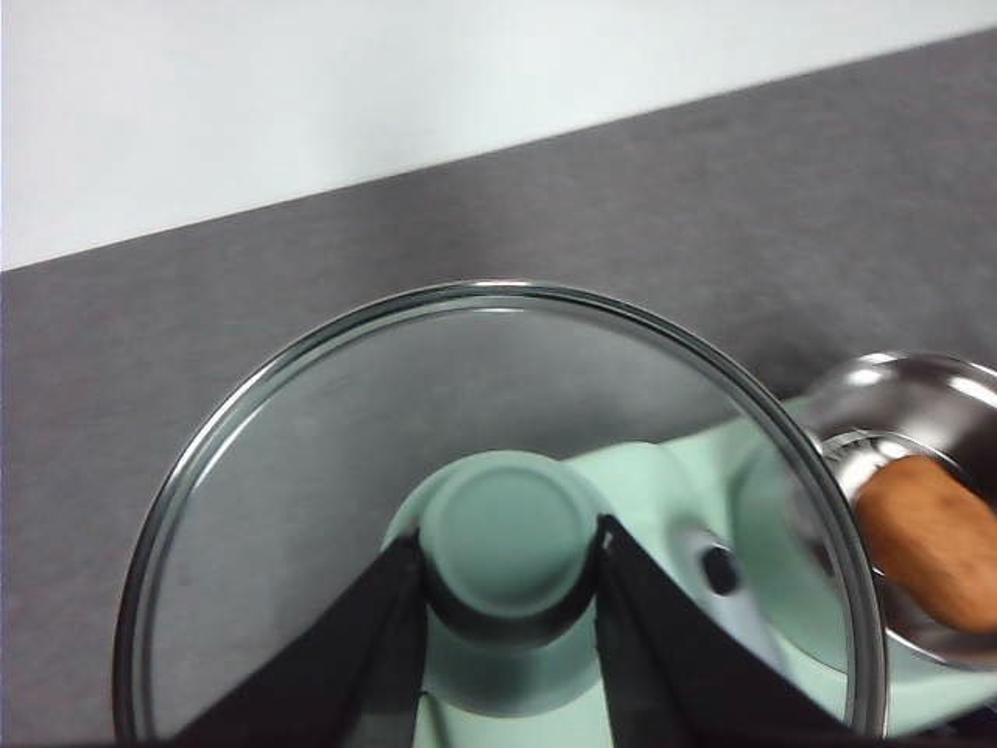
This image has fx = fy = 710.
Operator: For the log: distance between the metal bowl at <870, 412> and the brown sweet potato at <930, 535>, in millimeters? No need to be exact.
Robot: 74 mm.
